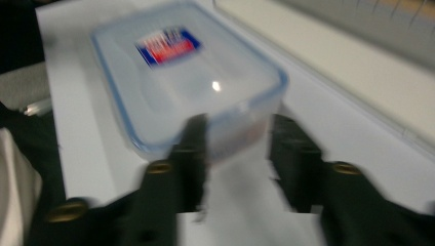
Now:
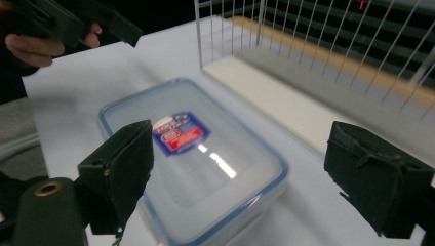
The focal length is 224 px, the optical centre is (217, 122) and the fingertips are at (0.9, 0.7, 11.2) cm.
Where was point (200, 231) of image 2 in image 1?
[172, 135]
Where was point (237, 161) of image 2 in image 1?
[229, 74]
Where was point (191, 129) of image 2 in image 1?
[181, 42]
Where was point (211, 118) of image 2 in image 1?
[207, 35]
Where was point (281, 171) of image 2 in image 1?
[278, 83]
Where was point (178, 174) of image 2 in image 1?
[160, 84]
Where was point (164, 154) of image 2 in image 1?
[149, 66]
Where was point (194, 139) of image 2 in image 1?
[183, 53]
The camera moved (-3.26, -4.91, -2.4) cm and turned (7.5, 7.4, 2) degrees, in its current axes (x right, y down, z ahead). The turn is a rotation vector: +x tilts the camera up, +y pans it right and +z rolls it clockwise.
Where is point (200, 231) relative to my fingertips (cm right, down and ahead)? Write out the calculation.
Match in image 1: (172, 135)
Lens distortion: small
Without the rotation = (172, 135) rotated by (-7.5, -7.4, -2) degrees = (141, 168)
Shift in y = 168 - 231 = -63 px
Pixels from centre = 168 - 122 = 46 px
Depth = (focal length * move down - pixels from centre * move ahead) / shift = (224 * (-4.91) - 46 * (-2.4)) / (-63) = (-1099.84 - (-110.4)) / (-63) = -989.44 / (-63) = 15.7 cm
Right of the camera = (x - centre x) * depth / focal length = (200 - 217) * 15.7 / 224 = -1.2 cm
Down from the camera = (y - centre y) * depth / focal length = (231 - 122) * 15.7 / 224 = 7.6 cm
From the fingertips = (right, down, depth) - fingertips = (-1.2, 7.6, 15.7) - (0.9, 0.7, 11.2) = (-2.1, 6.9, 4.5) cm
Between the fingers? no
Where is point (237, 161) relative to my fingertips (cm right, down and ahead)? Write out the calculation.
Match in image 1: (229, 74)
Lens distortion: small
Without the rotation = (229, 74) rotated by (-7.5, -7.4, -2) degrees = (199, 104)
Shift in y = 104 - 161 = -57 px
Pixels from centre = 104 - 122 = -18 px
Depth = (focal length * move down - pixels from centre * move ahead) / shift = (224 * (-4.91) - (-18) * (-2.4)) / (-57) = (-1099.84 - 43.2) / (-57) = -1143.04 / (-57) = 20.1 cm
Right of the camera = (x - centre x) * depth / focal length = (237 - 217) * 20.1 / 224 = 1.8 cm
Down from the camera = (y - centre y) * depth / focal length = (161 - 122) * 20.1 / 224 = 3.5 cm
From the fingertips = (right, down, depth) - fingertips = (1.8, 3.5, 20.1) - (0.9, 0.7, 11.2) = (0.9, 2.8, 8.9) cm
Between the fingers? no
